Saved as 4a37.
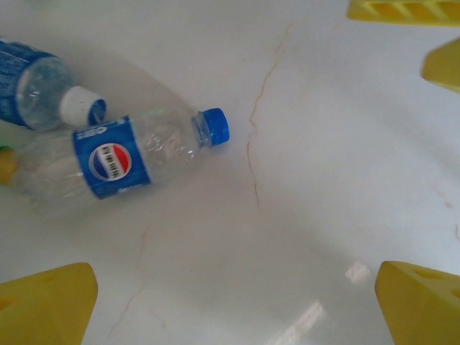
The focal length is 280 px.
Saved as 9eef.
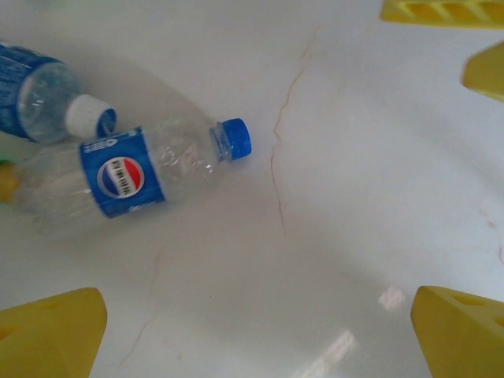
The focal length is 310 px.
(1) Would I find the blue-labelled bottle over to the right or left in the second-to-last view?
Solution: left
